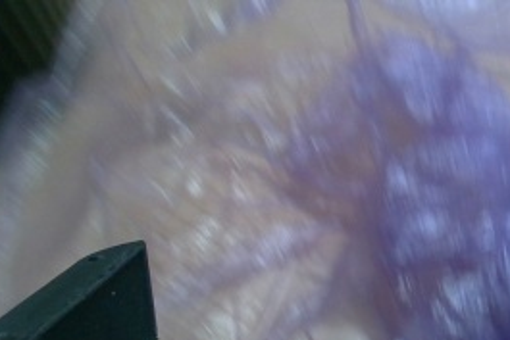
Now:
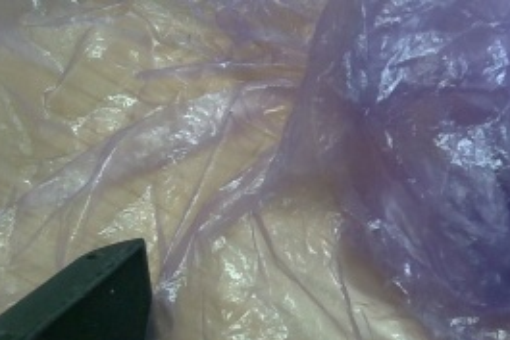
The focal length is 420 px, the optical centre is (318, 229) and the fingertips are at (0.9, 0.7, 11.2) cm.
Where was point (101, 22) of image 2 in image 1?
[196, 161]
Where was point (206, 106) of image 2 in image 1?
[275, 235]
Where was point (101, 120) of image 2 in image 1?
[195, 244]
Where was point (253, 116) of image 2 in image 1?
[311, 246]
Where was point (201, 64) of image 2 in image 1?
[271, 198]
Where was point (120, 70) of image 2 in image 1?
[211, 202]
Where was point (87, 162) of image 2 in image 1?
[185, 278]
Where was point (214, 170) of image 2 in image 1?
[279, 292]
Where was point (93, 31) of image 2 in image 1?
[190, 168]
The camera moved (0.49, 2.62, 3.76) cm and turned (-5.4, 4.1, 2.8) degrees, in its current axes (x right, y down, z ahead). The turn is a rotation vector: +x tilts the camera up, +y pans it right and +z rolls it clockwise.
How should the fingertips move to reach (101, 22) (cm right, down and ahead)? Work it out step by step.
In image 1: (196, 161)
Lens distortion: small
Without the rotation = (196, 161) rotated by (5.4, -4.1, -2.8) degrees = (156, 125)
Disparity in y = 125 - 22 = 103 px
Pixels from centre = 125 - 229 = -104 px
Depth = (focal length * move down - pixels from centre * move ahead) / disparity = (420 * 2.62 - (-104) * 3.76) / 103 = (1100.4 - (-391.04)) / 103 = 1491.44 / 103 = 14.5 cm
Right of the camera ~ -7.6 cm
Down from the camera ~ -7.3 cm
Offset = (right, down, depth) - fingertips = (-7.6, -7.3, 14.5) - (0.9, 0.7, 11.2) = (-8.5, -8.0, 3.3) cm
Is that point where the fingertips would close? no
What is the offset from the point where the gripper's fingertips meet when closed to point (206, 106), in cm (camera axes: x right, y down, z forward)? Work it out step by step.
In image 1: (275, 235)
Lens distortion: small
Without the rotation = (275, 235) rotated by (5.4, -4.1, -2.8) degrees = (244, 198)
Disparity in y = 198 - 106 = 92 px
Pixels from centre = 198 - 229 = -31 px
Depth = (focal length * move down - pixels from centre * move ahead) / disparity = (420 * 2.62 - (-31) * 3.76) / 92 = (1100.4 - (-116.56)) / 92 = 1216.96 / 92 = 13.2 cm
Right of the camera = (x - centre x) * depth / focal length = (206 - 318) * 13.2 / 420 = -3.5 cm
Down from the camera = (y - centre y) * depth / focal length = (106 - 229) * 13.2 / 420 = -3.9 cm
Offset = (right, down, depth) - fingertips = (-3.5, -3.9, 13.2) - (0.9, 0.7, 11.2) = (-4.4, -4.6, 2.0) cm
Is that point where the fingertips would close? no
